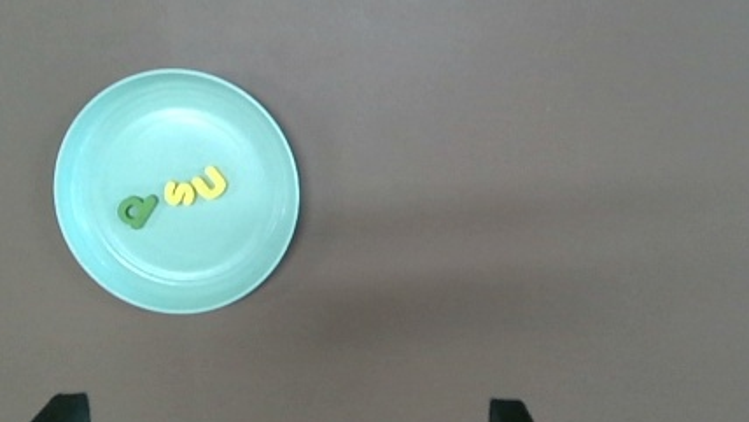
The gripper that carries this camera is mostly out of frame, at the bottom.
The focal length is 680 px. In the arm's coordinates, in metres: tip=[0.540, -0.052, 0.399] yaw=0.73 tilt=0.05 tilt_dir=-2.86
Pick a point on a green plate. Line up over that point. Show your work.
Green plate: at (235, 246)
Going straight down, the gripper lands at: (345, 195)
Gap right in the image ≈ -0.092 m
Gap up in the image ≈ -0.041 m
Image right, in the arm's axes = (cos(yaw), sin(yaw)) = (cos(0.73), sin(0.73)) = (0.745, 0.667)
Image up, in the arm's axes = (-sin(yaw), cos(yaw)) = (-0.667, 0.745)
Move = gap right × image right + gap up × image up = -0.092 × (0.745, 0.667) + (-0.041) × (-0.667, 0.745) = (-0.041, -0.092) m
Goal = tip + move = (0.540, -0.052) + (-0.041, -0.092) = (0.499, -0.144) m
Distance to move = √((-0.041)² + (-0.092)²) = 0.101 m
Lined up already (within 0.02 m)? 0.101 ≥ 0.02, so no
